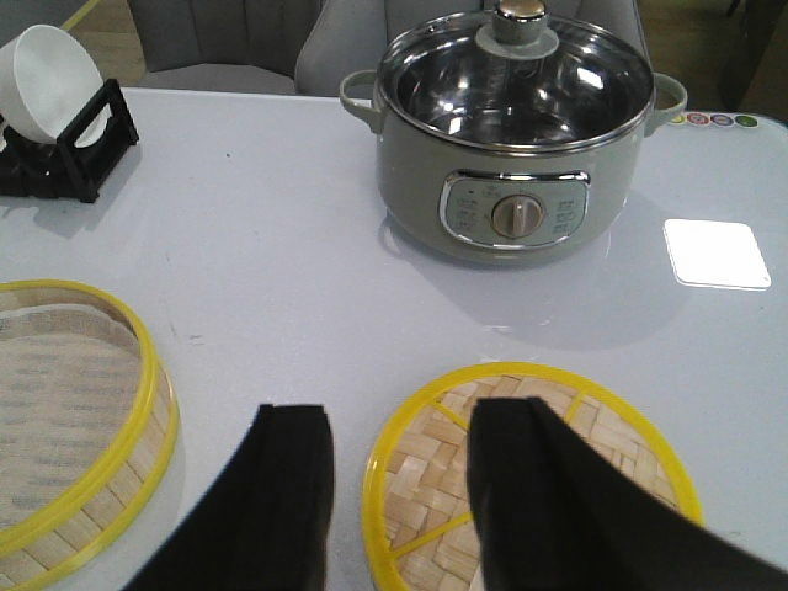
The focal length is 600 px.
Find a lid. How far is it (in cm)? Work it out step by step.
Location: (554, 68)
Opposite edges: (378, 76), (651, 76)
Apparent size = 651 - 378 = 273 px
Real size: about 23.6 cm
Depth = focal length * real size / apparent size = 600 * 23.6 / 273 = 51.9 cm
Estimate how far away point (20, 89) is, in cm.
56.1
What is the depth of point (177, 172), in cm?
67.7
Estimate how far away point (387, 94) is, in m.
0.51
